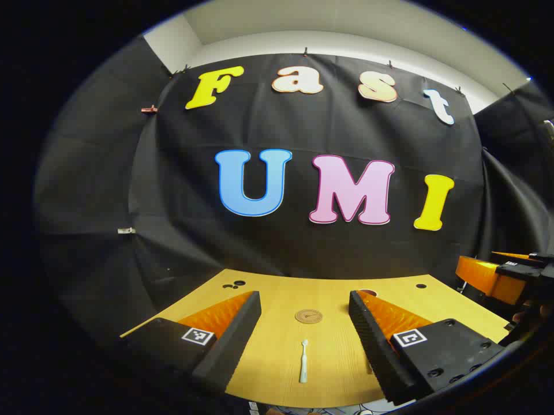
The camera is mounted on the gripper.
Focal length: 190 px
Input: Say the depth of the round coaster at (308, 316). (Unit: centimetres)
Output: 50cm.
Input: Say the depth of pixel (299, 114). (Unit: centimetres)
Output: 73cm.
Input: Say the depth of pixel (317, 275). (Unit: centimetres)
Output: 80cm.
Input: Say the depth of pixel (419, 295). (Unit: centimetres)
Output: 52cm.
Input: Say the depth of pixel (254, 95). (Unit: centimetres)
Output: 75cm.
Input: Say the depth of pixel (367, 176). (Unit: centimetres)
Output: 70cm.
